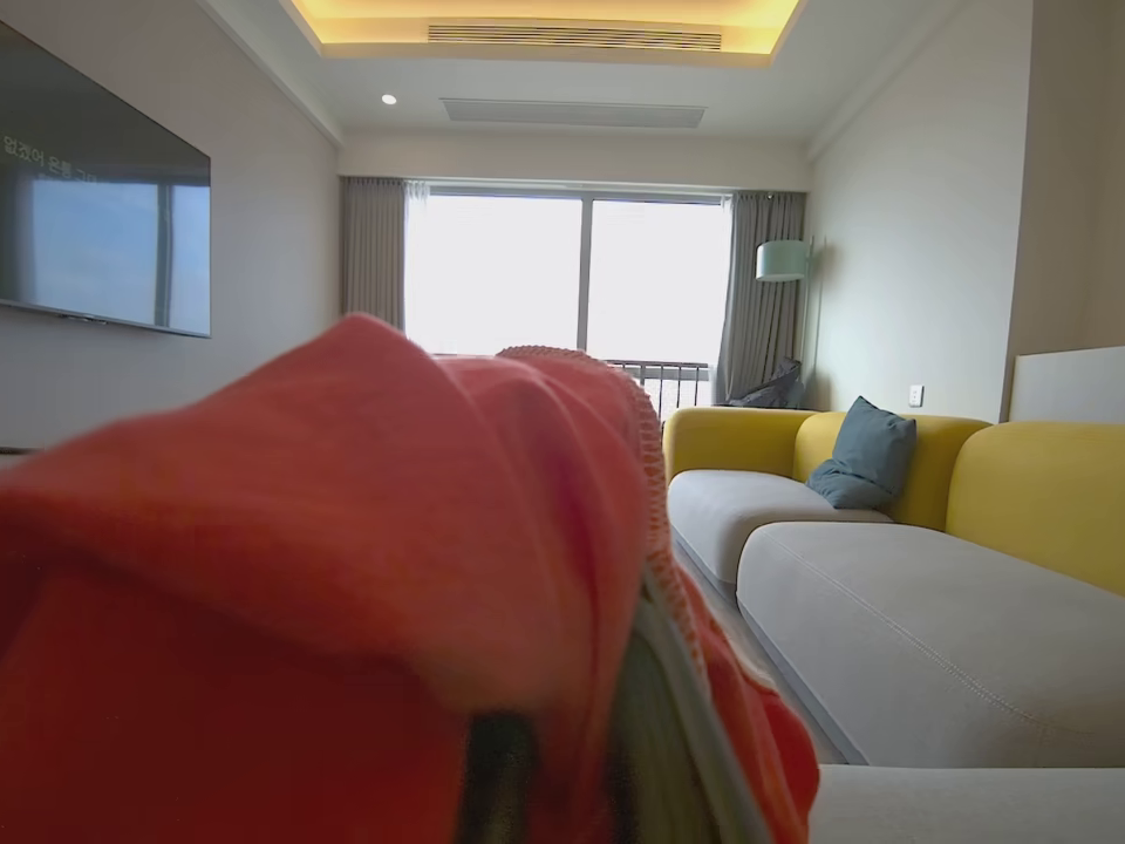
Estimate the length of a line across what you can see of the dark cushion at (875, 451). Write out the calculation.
True size ~ 31.4 cm
Endpoints: (841, 508), (897, 416)
Apparent size = sqrt((897 - 841)**2 + (508 - 416)**2) = 108 px
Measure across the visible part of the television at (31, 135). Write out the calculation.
True size ~ 71.0 cm
Endpoints: (31, 41), (31, 308)
Apparent size = 308 - 41 = 267 px
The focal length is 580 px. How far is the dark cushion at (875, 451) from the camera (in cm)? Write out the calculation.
Depth = focal length * true size / apparent size = 580 * 31.4 / 108 = 168.6 cm
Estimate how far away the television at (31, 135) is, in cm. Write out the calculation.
Depth = focal length * true size / apparent size = 580 * 71.0 / 267 = 154.2 cm
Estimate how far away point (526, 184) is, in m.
3.629
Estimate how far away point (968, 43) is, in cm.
206.8
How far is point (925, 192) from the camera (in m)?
2.273
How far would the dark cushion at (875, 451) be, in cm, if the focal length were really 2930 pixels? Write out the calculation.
Depth = focal length * true size / apparent size = 2930 * 31.4 / 108 = 851.9 cm
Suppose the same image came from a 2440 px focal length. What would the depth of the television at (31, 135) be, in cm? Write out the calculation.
Depth = focal length * true size / apparent size = 2440 * 71.0 / 267 = 648.8 cm
